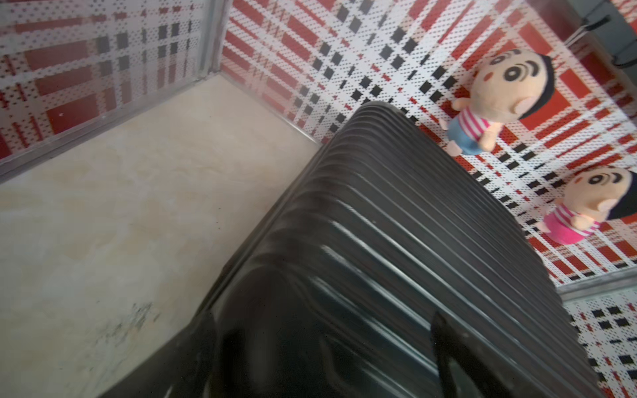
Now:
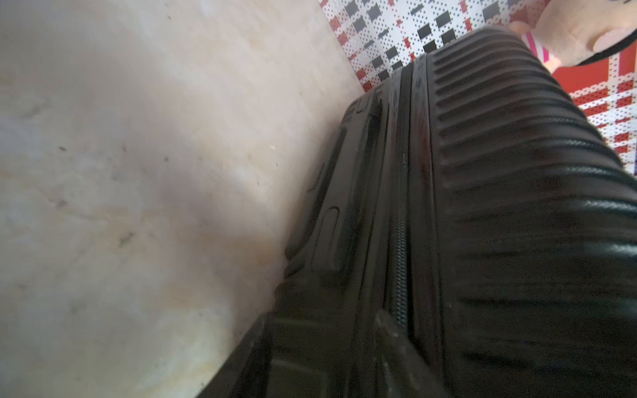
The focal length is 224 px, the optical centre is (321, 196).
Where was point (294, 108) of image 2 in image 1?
hidden
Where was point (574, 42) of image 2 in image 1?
[500, 112]
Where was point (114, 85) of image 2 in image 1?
[197, 285]
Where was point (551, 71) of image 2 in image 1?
[492, 130]
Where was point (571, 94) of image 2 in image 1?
[538, 123]
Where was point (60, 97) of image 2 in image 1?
[179, 304]
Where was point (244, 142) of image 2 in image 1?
hidden
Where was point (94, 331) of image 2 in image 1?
out of view
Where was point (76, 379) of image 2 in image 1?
out of view
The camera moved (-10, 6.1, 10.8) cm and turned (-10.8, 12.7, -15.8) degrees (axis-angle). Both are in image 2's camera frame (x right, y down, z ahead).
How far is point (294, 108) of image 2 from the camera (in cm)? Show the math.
Match in image 1: hidden, so can't triangulate
Estimated depth ≈ 26.1 cm
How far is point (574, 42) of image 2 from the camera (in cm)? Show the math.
Match in image 1: (500, 112)
Lens distortion: small, but non-square pixels can throw off triangulation
Estimated depth ≈ 30.5 cm
